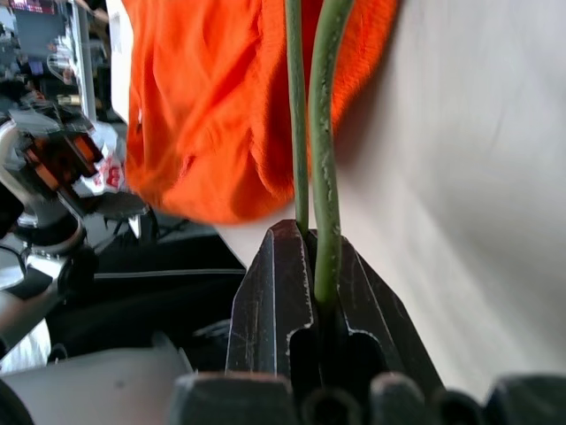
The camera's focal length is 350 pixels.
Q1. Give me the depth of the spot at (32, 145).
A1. About 25.2 cm.

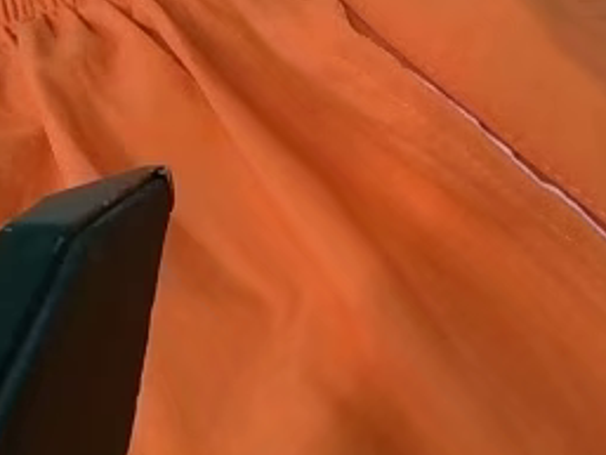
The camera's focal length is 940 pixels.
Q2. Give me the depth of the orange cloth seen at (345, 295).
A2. About 14.0 cm.

